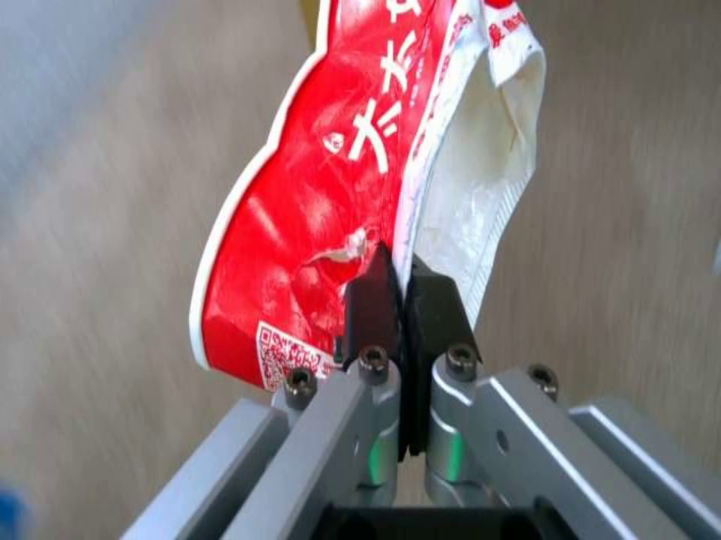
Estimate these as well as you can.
Q: From where this photo was taken, how far away is the red cup located at (323, 209)? Reply in plain English.
A: About 16.7 centimetres.
Q: please estimate depth for the surface at (382, 266)
Reply in plain English.
A: Roughly 13.2 centimetres from the viewpoint.
Q: What's the camera depth reading for the surface at (540, 29)? Reply in plain English.
A: Maybe 49.7 centimetres.
Q: Say how far the surface at (382, 266) is from the red cup located at (323, 209). Reply in plain English.
A: roughly 4.7 centimetres
Q: Farther one, the surface at (359, 222) or the surface at (185, 308)? Reply in plain English.
A: Looks like the surface at (185, 308).
Q: In this picture, how far from the camera is the surface at (362, 217)? Reply in plain English.
A: Estimated at 15.8 centimetres.
Q: Determine the distance from the surface at (185, 308) to the surface at (324, 139). Reply in plain English.
A: Just about 34.9 centimetres.
Q: Roughly how far is the surface at (359, 222) from the surface at (280, 282) in the actual scene? Reply in plain English.
A: Best guess: 4.0 centimetres.
